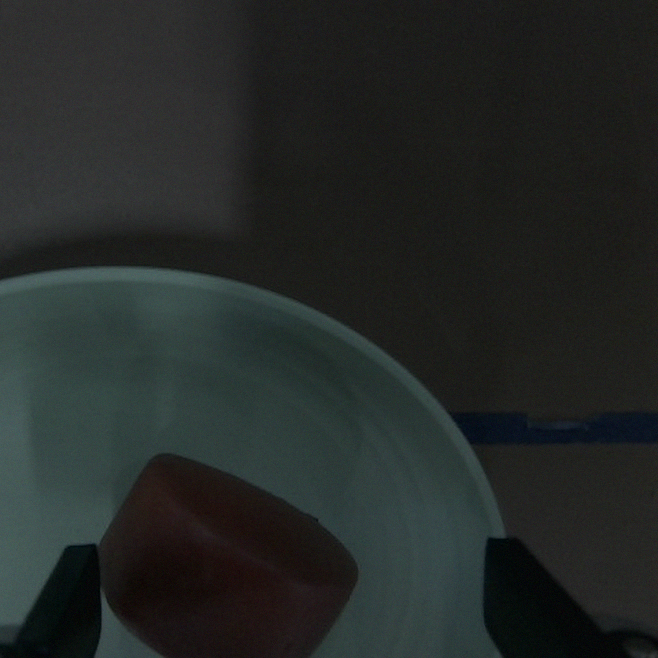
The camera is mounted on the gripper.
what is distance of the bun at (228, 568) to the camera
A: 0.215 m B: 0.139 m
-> B
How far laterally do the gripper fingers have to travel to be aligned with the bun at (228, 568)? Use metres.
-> Left by 0.014 m
